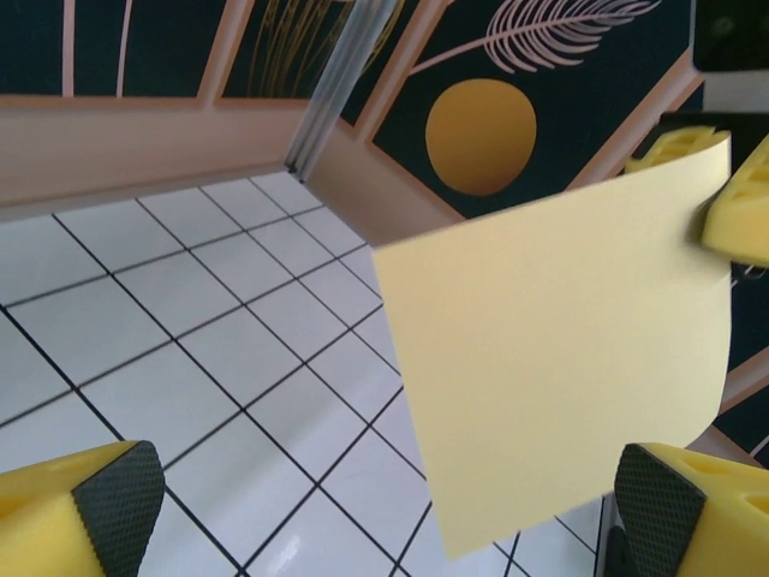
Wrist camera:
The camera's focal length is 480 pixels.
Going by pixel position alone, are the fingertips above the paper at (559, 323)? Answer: no
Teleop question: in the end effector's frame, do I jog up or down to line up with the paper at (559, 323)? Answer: down
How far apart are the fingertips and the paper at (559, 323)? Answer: 11.3 centimeters
